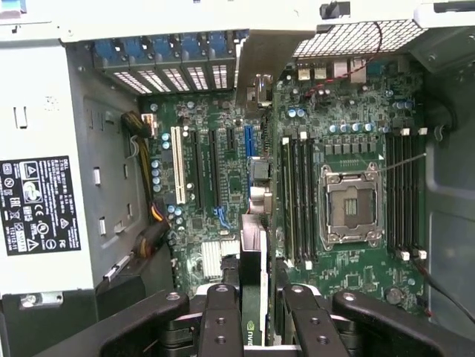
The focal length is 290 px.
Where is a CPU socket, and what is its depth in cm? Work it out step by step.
Pixel: (350, 195)
Edges: (349, 172), (351, 241)
Apparent size = sqrt((351 - 349)^2 + (241 - 172)^2) = 69 px
Actual size: about 8.2 cm
Distance from the camera = focal length * actual size / apparent size = 290 * 8.2 / 69 = 34.5 cm
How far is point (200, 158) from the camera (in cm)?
33.3
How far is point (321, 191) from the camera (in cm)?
33.7
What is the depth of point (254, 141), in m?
0.333
